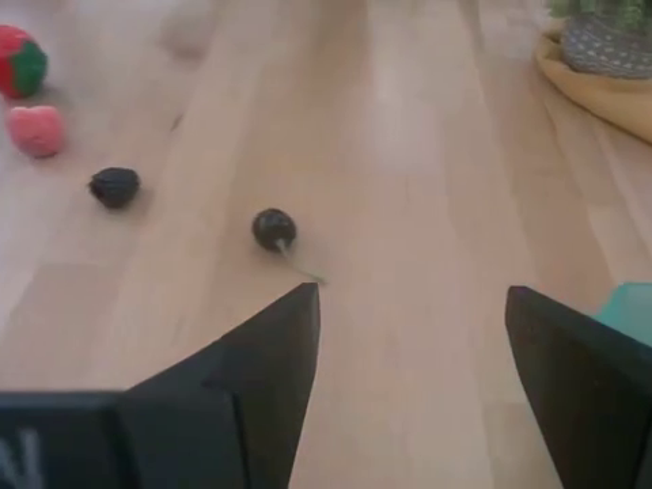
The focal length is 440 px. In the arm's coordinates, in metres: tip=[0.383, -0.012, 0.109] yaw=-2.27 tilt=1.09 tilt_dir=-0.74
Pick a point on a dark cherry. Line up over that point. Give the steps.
Dark cherry: pixel (275, 231)
Spot straight below the gripper: (373, 453)
Offset right in the picture ≈ -0.058 m
Offset up in the picture ≈ 0.108 m
Picture right, in the arm's axes = (cos(yaw), sin(yaw)) = (cos(-2.27), sin(-2.27)) = (-0.644, -0.765)
Picture up, in the arm's axes = (-sin(yaw), cos(yaw)) = (0.765, -0.644)
Move = offset right × picture right + offset up × picture up = -0.058 × (-0.644, -0.765) + 0.108 × (0.765, -0.644) = (0.120, -0.025) m
New position = tip + move = (0.383, -0.012) + (0.120, -0.025) = (0.503, -0.037) m
Distance to move = √(0.120² + (-0.025)²) = 0.123 m
Lined up before moving (within 0.02 m)? 0.123 ≥ 0.02, so no
